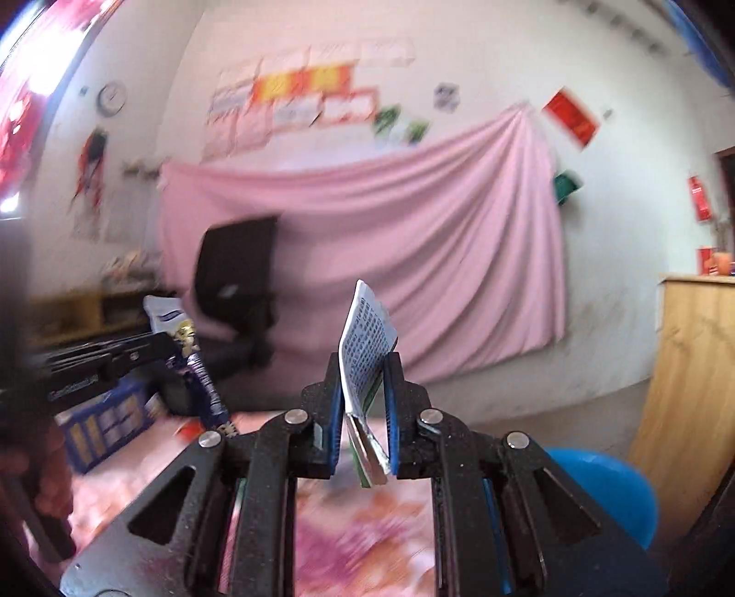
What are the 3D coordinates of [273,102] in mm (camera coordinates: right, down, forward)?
(-455, -964, 1146)

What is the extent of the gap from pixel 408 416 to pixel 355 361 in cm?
3.4

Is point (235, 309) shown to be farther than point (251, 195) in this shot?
No

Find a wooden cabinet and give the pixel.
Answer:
(694, 381)

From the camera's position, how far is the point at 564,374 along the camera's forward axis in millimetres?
1108

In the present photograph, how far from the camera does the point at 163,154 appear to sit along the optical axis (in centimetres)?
119.6

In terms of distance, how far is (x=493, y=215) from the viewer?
1057 mm

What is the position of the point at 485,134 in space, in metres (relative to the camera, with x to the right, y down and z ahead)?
(0.558, -0.717, 1.056)

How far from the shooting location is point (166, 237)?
42.00 inches

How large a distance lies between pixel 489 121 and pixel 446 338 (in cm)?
102.8

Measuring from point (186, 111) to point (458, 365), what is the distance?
1998 millimetres

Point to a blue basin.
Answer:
(597, 492)

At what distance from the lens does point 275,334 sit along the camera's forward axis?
111.0 cm

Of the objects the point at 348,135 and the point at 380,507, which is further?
the point at 348,135

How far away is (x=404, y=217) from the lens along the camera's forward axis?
3.599 feet

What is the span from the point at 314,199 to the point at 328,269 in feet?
0.96

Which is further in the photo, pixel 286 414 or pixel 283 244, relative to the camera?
pixel 283 244

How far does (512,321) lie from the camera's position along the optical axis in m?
1.06

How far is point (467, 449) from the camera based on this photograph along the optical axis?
0.206 ft
